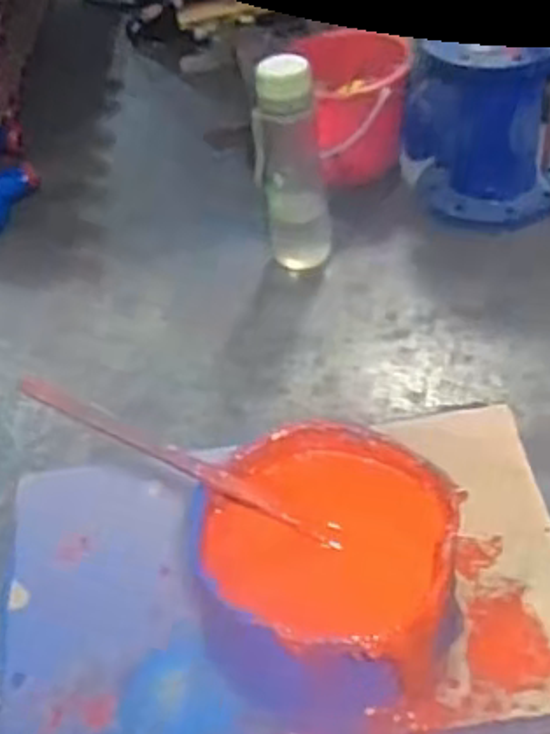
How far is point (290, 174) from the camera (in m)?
1.245
